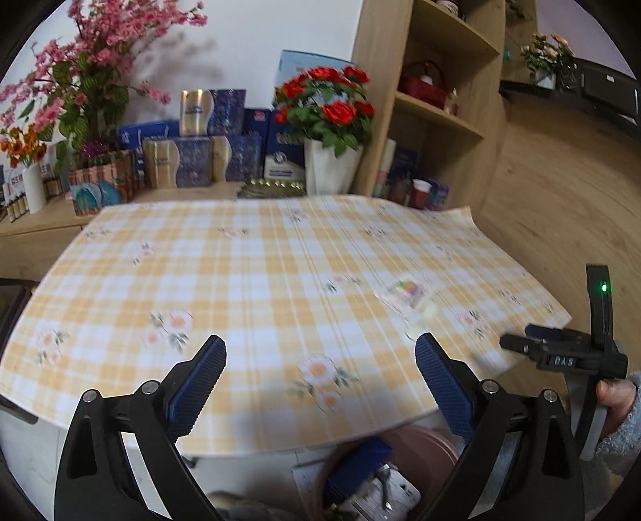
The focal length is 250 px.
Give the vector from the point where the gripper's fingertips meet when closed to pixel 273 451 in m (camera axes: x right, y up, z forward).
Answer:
(-0.038, -0.121, 0.032)

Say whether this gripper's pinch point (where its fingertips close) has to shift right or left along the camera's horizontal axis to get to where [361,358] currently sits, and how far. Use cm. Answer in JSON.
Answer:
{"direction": "right", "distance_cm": 4.8}

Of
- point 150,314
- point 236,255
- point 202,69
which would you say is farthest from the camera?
point 202,69

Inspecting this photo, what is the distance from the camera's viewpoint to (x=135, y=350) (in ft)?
0.674

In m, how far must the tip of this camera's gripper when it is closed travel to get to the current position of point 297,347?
0.145

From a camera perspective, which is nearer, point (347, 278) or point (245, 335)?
point (245, 335)

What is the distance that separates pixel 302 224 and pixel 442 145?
777 millimetres

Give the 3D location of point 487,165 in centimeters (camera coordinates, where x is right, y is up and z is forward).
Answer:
(63.3, 37.8, 71.0)

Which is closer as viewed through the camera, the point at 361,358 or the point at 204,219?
the point at 361,358

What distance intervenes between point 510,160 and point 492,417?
1004mm

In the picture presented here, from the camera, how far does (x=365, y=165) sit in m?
0.685

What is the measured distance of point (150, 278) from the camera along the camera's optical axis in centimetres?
30.1

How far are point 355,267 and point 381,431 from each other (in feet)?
0.894

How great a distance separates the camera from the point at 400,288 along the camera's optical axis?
384 mm

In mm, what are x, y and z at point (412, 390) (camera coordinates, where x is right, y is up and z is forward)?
(104, -137, 233)

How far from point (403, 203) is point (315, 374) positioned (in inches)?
29.00

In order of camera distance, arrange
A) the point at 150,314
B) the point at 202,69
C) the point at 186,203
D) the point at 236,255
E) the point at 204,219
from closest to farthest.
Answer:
the point at 150,314
the point at 236,255
the point at 204,219
the point at 186,203
the point at 202,69

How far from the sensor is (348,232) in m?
0.523

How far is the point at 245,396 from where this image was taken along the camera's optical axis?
203mm

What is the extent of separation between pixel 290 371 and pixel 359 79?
2.248 ft

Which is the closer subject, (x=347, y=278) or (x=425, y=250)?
(x=347, y=278)

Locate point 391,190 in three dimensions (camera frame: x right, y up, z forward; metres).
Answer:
(0.253, 0.266, 0.806)

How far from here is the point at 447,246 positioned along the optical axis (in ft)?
1.859

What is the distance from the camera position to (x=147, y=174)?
649 millimetres

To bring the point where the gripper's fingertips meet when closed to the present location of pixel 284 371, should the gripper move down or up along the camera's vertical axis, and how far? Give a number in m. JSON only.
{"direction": "down", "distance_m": 0.073}

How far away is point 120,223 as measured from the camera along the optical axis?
405mm

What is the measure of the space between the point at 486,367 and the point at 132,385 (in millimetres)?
431
